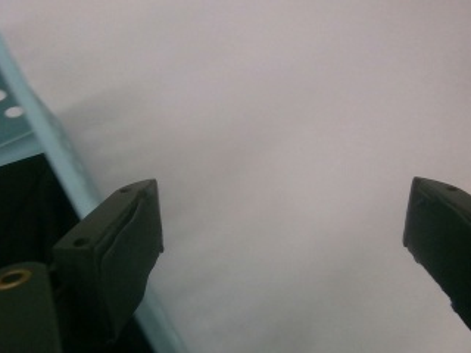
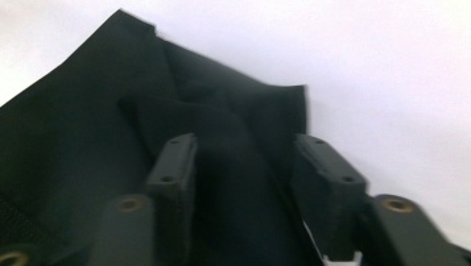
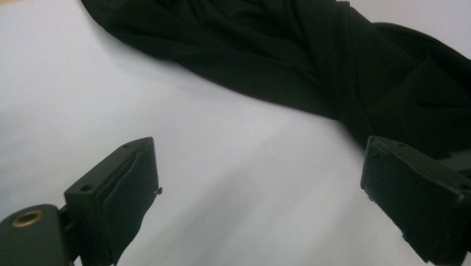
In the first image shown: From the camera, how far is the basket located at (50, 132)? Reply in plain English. The basket located at (50, 132) appears at a camera distance of 11.9 cm.
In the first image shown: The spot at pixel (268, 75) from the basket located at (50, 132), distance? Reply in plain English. Straight-line distance, the spot at pixel (268, 75) to the basket located at (50, 132): 15.9 cm.
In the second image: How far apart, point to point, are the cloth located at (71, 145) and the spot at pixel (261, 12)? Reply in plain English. The estimated distance from the spot at pixel (261, 12) to the cloth located at (71, 145) is 14.3 cm.
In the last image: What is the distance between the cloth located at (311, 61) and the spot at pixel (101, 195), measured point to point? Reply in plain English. The Euclidean distance from the cloth located at (311, 61) to the spot at pixel (101, 195) measures 18.7 cm.
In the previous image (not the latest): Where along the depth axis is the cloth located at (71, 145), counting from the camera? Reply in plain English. The cloth located at (71, 145) has a depth from the camera of 12.4 cm.
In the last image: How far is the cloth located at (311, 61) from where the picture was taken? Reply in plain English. Measured from the camera, the cloth located at (311, 61) is 20.2 cm away.
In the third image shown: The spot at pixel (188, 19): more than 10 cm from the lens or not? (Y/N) Y.
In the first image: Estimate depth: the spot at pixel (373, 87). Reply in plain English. The photo places the spot at pixel (373, 87) at a depth of 24.1 cm.
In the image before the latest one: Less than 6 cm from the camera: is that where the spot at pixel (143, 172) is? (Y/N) N.
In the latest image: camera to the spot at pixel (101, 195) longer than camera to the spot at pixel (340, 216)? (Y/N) N.
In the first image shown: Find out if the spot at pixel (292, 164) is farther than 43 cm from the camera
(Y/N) N.
